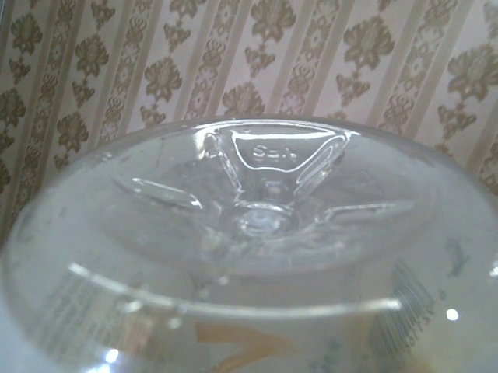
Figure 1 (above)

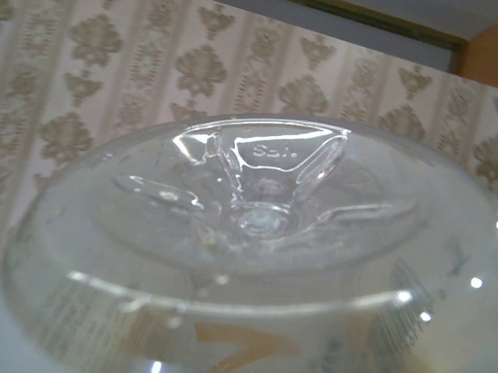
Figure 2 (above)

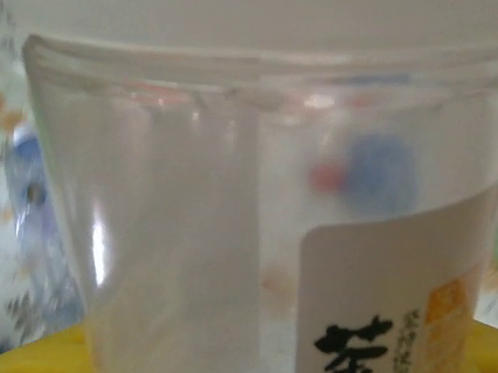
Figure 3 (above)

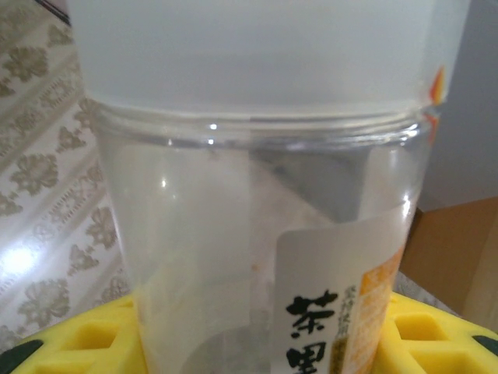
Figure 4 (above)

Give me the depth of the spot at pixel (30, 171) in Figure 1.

561 mm

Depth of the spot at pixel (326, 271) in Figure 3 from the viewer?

36 mm

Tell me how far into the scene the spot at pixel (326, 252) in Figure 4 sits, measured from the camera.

45 mm

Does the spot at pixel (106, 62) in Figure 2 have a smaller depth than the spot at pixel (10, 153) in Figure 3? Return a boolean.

true

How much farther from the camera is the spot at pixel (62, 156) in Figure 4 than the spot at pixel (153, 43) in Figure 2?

94 mm

